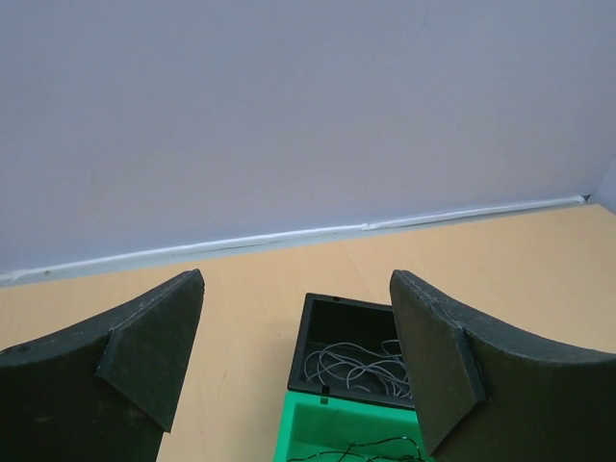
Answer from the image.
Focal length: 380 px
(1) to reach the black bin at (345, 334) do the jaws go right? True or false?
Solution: True.
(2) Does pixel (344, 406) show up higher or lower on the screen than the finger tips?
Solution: Lower.
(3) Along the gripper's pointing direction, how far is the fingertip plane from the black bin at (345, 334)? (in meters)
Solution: Around 0.109 meters.
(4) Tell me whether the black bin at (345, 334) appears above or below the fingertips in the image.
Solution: Below.
